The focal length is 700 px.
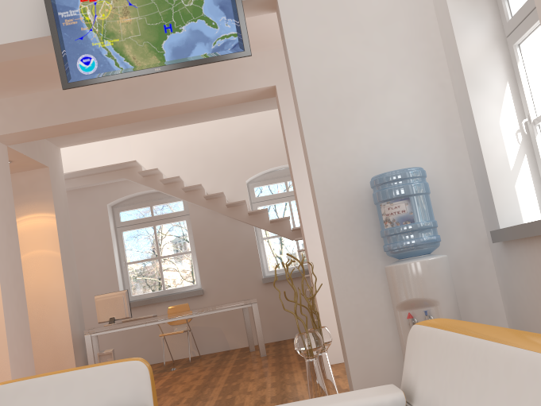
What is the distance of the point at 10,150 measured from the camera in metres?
8.29

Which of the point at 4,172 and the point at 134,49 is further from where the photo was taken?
the point at 4,172

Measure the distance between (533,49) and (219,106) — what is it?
158 inches

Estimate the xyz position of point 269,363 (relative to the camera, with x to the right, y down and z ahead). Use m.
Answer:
(-0.01, 1.88, 8.36)

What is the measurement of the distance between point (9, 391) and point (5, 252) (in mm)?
4041

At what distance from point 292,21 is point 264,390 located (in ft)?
10.6

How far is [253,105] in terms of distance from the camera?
32.4 feet

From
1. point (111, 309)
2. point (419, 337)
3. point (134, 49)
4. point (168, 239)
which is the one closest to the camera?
point (419, 337)

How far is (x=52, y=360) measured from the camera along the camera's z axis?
9.28 m

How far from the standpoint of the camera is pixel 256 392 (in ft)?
20.8

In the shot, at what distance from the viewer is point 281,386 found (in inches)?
252

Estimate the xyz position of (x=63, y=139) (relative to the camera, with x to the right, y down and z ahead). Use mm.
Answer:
(-2916, -894, 9818)

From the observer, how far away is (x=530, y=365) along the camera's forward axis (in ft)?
5.66

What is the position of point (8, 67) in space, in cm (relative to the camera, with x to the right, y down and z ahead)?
(-254, -131, 672)

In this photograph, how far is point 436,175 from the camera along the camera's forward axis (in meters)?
5.00

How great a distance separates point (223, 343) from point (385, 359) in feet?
21.7

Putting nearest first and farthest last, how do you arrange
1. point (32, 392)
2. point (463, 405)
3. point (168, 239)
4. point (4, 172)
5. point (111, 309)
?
point (463, 405), point (32, 392), point (4, 172), point (111, 309), point (168, 239)

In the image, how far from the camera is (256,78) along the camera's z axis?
24.9ft

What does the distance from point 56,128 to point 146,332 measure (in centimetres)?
456

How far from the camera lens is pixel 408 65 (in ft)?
16.7

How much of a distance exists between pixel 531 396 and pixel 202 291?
9706mm

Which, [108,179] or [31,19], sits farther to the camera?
[108,179]

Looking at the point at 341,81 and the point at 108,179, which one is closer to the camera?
the point at 341,81
